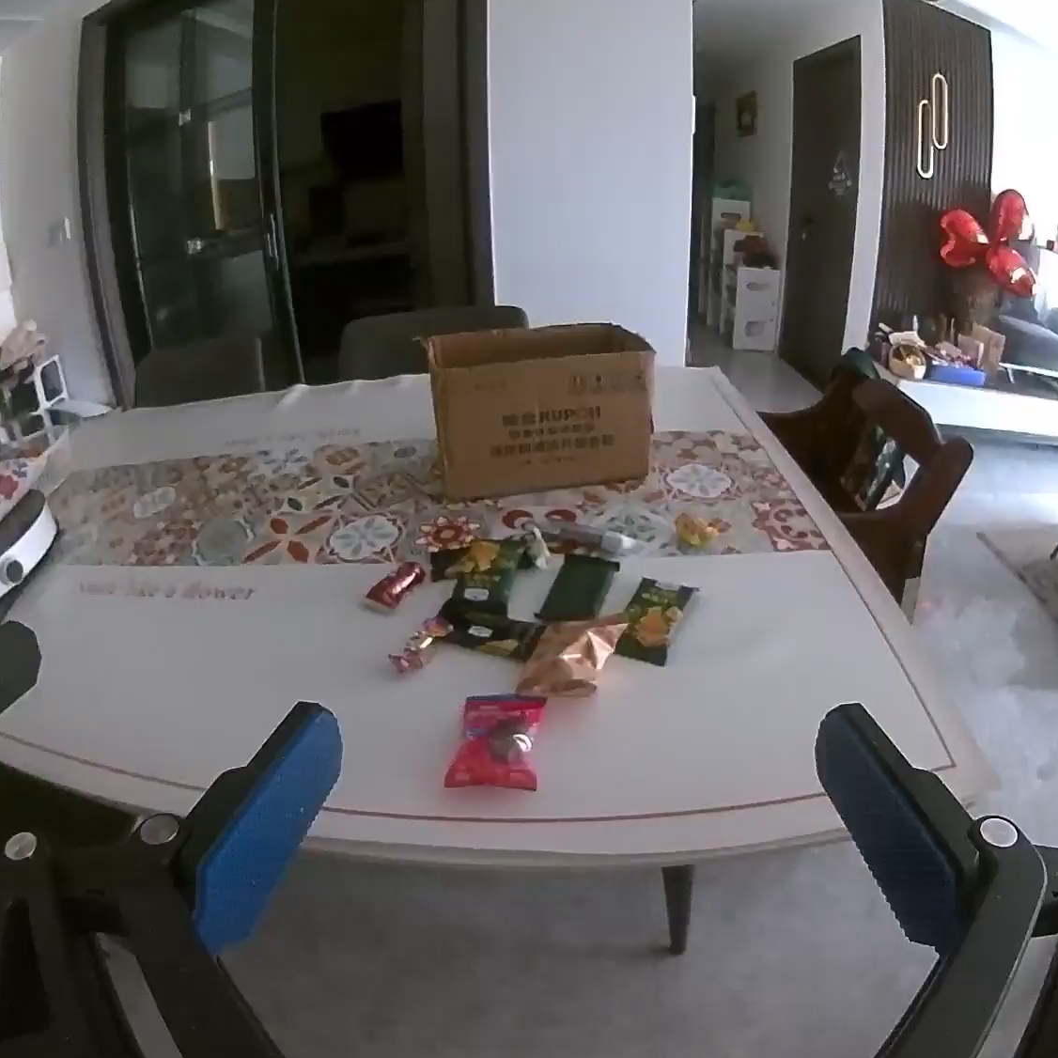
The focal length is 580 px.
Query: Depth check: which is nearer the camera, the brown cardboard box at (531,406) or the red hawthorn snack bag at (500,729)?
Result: the red hawthorn snack bag
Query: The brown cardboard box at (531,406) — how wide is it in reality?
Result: ~224 mm
